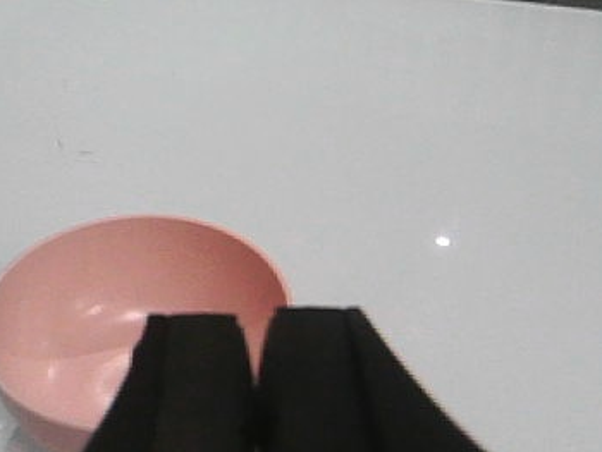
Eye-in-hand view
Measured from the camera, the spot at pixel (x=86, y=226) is forty-one centimetres away.
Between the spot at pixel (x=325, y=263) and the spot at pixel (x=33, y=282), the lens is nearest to the spot at pixel (x=33, y=282).
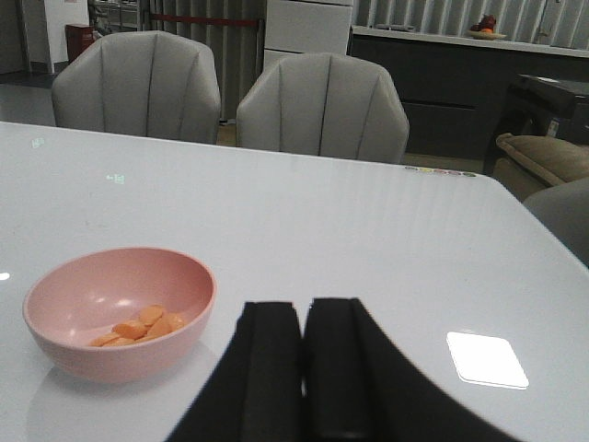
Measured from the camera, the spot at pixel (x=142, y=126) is one hundred thirty-three centimetres away.
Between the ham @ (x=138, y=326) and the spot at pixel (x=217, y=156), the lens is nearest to the ham @ (x=138, y=326).
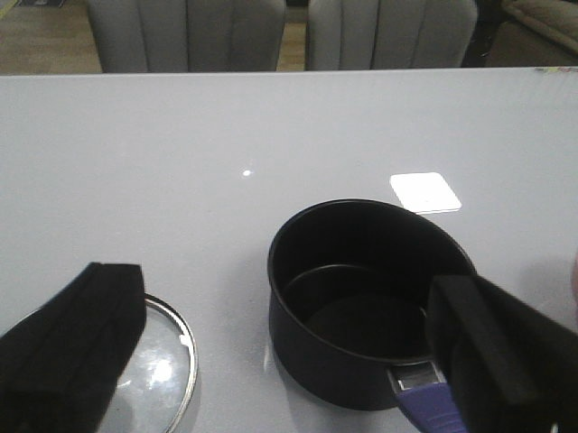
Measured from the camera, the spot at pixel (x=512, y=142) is sixty-eight centimetres away.
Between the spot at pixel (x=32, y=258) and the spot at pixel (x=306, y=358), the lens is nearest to the spot at pixel (x=306, y=358).
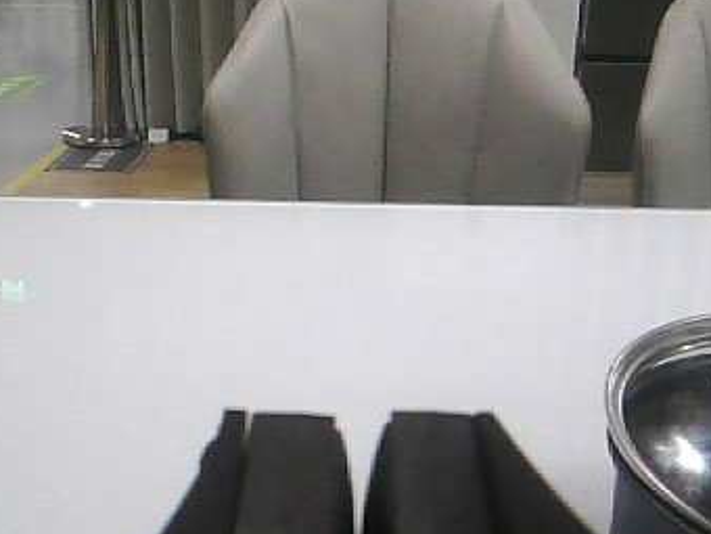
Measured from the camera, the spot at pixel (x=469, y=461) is eleven centimetres away.
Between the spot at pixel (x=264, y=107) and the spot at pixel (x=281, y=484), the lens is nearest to the spot at pixel (x=281, y=484).
